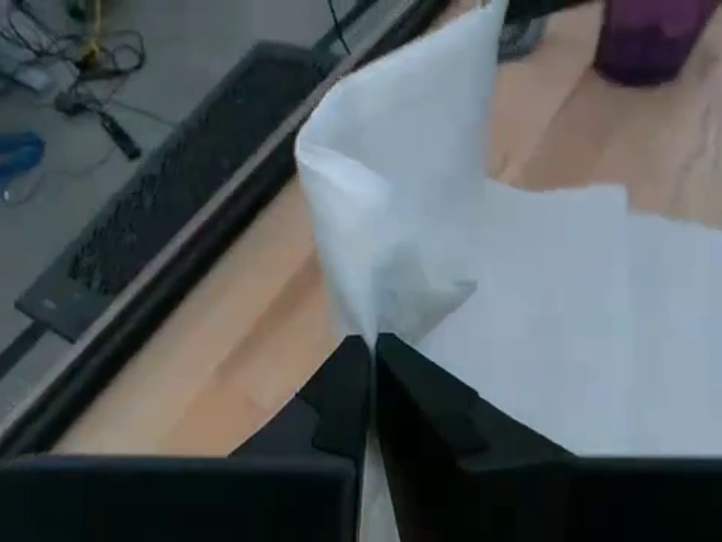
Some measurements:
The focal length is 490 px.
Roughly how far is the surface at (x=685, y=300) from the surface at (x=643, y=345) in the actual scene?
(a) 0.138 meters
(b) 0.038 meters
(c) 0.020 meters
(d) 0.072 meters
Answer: b
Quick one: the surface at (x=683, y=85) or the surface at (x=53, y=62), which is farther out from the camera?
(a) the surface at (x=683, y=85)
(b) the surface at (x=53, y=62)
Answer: b
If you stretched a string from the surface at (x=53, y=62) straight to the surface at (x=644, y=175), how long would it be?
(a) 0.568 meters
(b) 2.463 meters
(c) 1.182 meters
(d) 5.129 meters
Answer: b
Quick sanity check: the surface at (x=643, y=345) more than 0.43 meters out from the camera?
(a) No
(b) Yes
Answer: a
